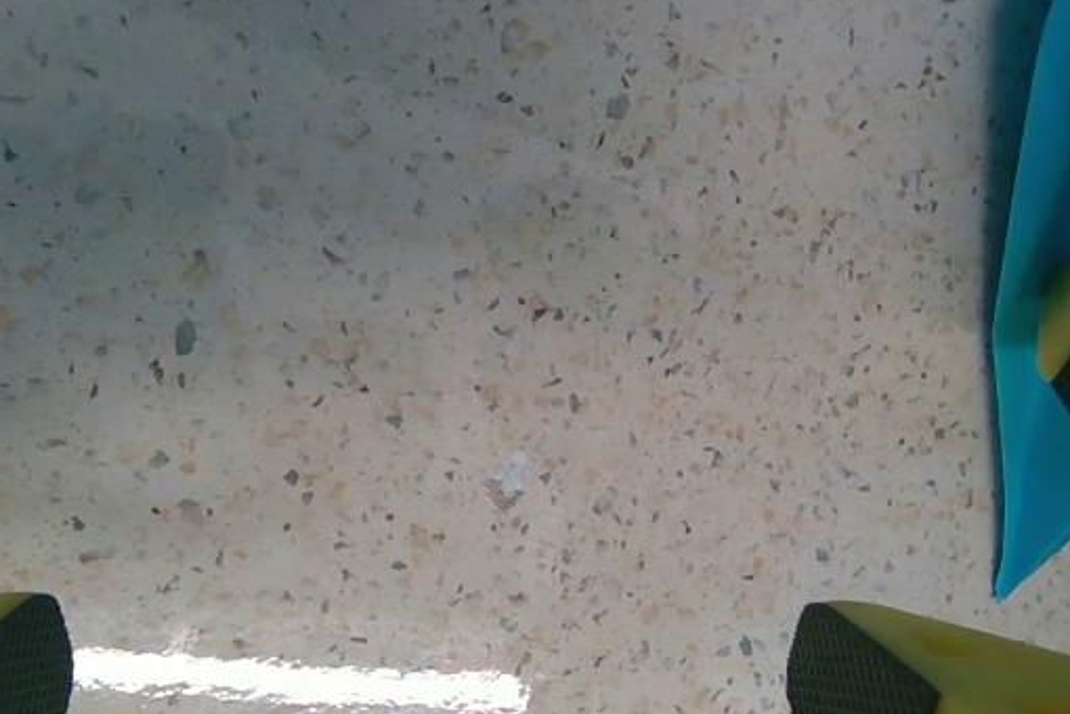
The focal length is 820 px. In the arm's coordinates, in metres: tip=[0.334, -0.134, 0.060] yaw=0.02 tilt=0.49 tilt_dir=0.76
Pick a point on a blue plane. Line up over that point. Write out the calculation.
Blue plane: pixel (1020, 444)
Spot straight below the gripper: (322, 498)
Gap right in the picture ≈ 0.170 m
Gap up in the picture ≈ -0.007 m (as if seen from straight overhead; perspective puts the point's pixel above the landing spot)
Picture right, in the arm's axes = (cos(yaw), sin(yaw)) = (cos(0.02), sin(0.02)) = (1.000, 0.020)
Picture up, in the arm's axes = (-sin(yaw), cos(yaw)) = (-0.020, 1.000)
Move = gap right * picture right + gap up * picture up = 0.170 * (1.000, 0.020) + (-0.007) * (-0.020, 1.000) = (0.170, -0.004) m
Goal = tip + move = (0.334, -0.134) + (0.170, -0.004) = (0.504, -0.138) m
Distance to move = sqrt(0.170^2 + (-0.004)^2) = 0.170 m
Lined up to begin with (within 0.02 m)? 0.170 >= 0.02, so no
